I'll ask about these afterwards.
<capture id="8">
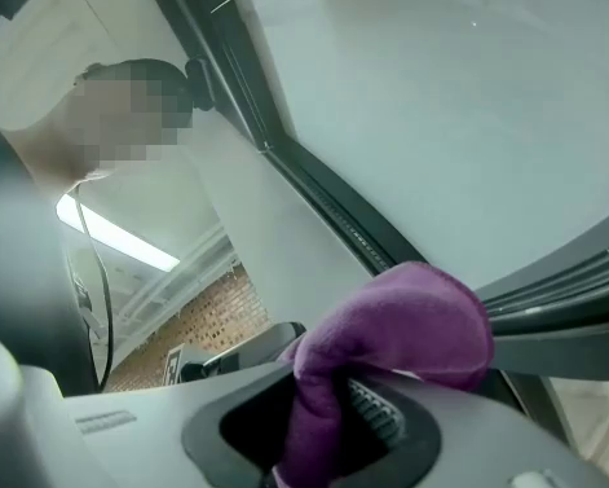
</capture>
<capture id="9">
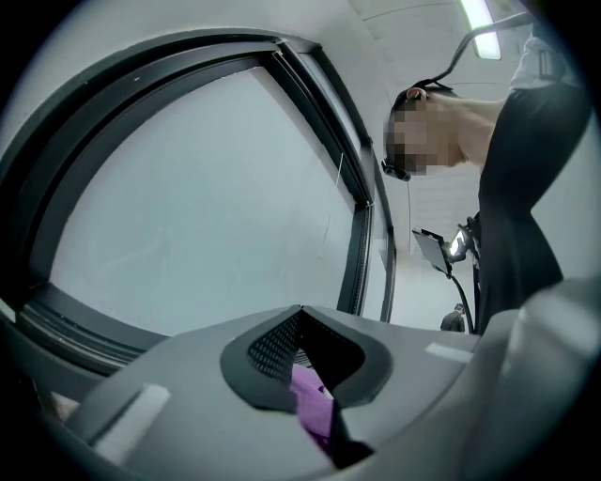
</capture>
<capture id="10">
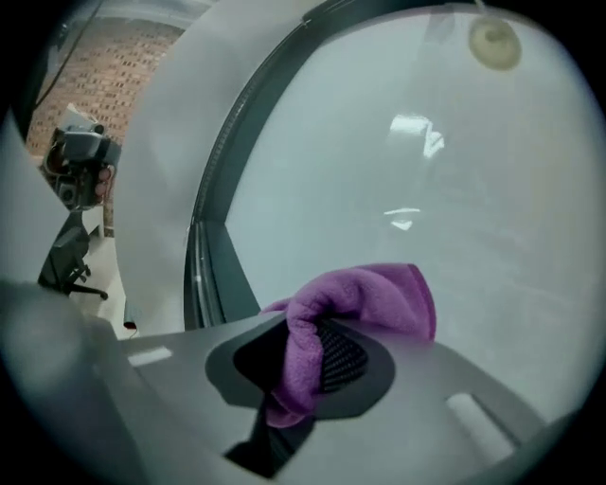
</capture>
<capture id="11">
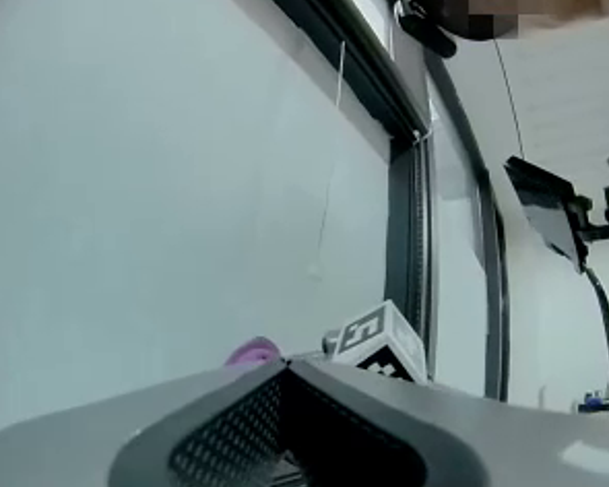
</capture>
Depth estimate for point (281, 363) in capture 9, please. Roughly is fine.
Approx. 8cm.

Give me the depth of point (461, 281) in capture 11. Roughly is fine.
Approx. 135cm.

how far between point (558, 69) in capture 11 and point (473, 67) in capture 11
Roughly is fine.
Approx. 49cm.

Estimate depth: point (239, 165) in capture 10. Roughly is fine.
Approx. 35cm.

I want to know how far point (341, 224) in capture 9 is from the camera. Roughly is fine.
Approx. 62cm.

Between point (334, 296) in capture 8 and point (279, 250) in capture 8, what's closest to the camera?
Point (334, 296) in capture 8.

